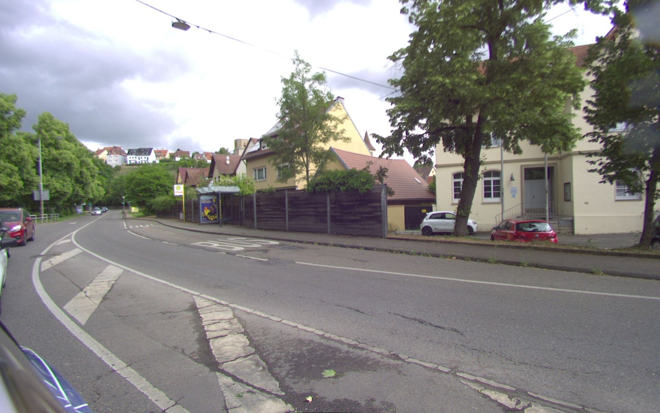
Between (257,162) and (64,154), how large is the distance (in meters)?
31.8

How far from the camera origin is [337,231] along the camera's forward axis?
15045 mm

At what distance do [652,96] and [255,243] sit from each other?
12772mm

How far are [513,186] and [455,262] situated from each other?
17.4m

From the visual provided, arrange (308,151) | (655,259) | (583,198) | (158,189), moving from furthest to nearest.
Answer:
(158,189)
(583,198)
(308,151)
(655,259)

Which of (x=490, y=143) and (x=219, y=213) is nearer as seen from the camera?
(x=490, y=143)

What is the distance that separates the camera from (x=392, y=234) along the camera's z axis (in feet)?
45.4

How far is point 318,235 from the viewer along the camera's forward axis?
15373 millimetres

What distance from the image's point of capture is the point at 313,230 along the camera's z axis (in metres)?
16.2

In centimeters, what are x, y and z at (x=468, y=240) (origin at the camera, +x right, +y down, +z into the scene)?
(489, 115, 1166)

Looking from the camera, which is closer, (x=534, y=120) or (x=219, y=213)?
(x=534, y=120)

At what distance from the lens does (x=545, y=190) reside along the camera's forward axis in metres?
23.1

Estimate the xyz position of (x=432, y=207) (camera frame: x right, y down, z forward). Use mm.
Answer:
(9687, 146, 30820)

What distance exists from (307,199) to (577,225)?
15.6 m

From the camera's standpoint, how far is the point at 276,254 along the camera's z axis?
37.2 ft

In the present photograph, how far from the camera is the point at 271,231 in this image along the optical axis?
60.9 feet

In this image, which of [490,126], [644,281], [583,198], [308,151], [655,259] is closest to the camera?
[644,281]

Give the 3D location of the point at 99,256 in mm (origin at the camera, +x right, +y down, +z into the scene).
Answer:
(-7547, 1659, 11479)

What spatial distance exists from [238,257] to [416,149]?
870 centimetres

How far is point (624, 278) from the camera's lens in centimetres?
650

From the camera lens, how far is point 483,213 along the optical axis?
23720 millimetres

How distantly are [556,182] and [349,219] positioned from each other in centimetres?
1573

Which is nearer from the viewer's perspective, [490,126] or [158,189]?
[490,126]
